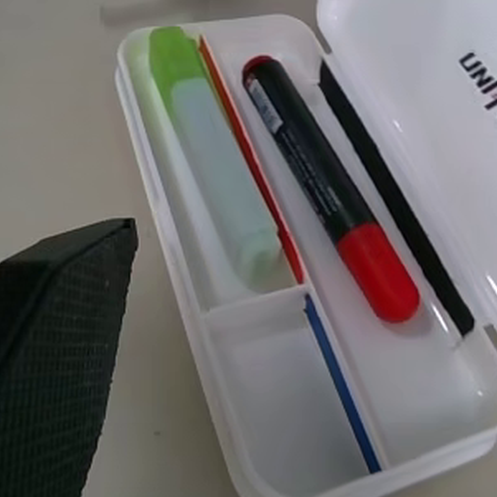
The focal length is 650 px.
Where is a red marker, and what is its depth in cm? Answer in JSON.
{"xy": [329, 185], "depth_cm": 24.2}
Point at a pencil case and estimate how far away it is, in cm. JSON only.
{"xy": [284, 489], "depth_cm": 19.2}
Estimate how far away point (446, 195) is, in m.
0.261
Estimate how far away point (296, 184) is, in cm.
26.5
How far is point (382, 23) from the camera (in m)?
0.292
